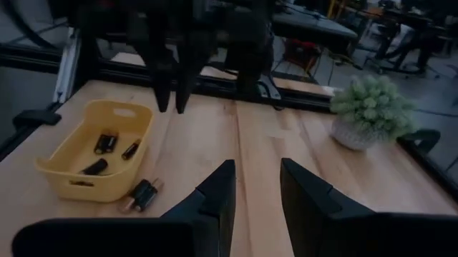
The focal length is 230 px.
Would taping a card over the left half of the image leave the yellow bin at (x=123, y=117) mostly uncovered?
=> No
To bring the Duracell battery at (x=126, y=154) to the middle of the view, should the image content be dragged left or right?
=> Right
